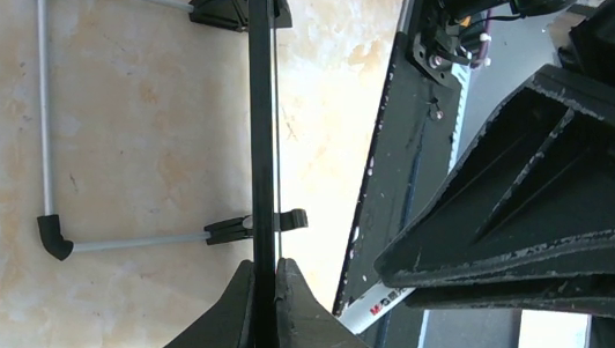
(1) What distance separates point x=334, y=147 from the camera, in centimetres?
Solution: Approx. 42.3 centimetres
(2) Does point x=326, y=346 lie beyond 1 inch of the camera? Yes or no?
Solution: Yes
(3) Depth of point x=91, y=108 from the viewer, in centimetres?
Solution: Approx. 27.7 centimetres
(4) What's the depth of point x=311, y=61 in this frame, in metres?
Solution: Approx. 0.412 metres
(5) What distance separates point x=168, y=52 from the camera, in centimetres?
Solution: Approx. 31.7 centimetres
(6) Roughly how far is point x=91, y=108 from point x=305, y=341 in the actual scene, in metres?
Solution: Approx. 0.238 metres
